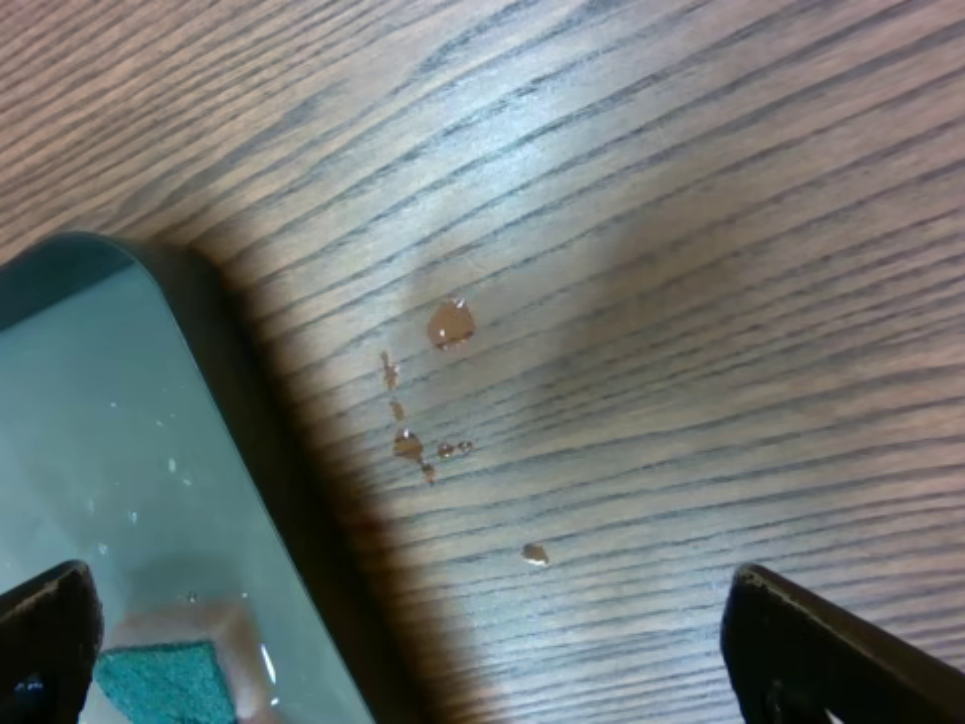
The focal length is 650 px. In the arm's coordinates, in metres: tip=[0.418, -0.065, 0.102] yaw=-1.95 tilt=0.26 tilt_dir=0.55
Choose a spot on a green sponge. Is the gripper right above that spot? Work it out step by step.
Green sponge: at (161, 682)
Spot straight below the gripper: (485, 381)
Offset right in the image ≈ -0.102 m
Offset up in the image ≈ -0.105 m
Image right, in the arm's axes = (cos(yaw), sin(yaw)) = (cos(-1.95), sin(-1.95)) = (-0.370, -0.929)
Image up, in the arm's axes = (-sin(yaw), cos(yaw)) = (0.929, -0.370)
Move = offset right × image right + offset up × image up = -0.102 × (-0.370, -0.929) + (-0.105) × (0.929, -0.370) = (-0.060, 0.134) m
New position = tip + move = (0.418, -0.065) + (-0.060, 0.134) = (0.358, 0.069) m
Length of the move = √((-0.060)² + 0.134²) = 0.147 m
Lined up (within 0.02 m)? 0.147 ≥ 0.02, so no
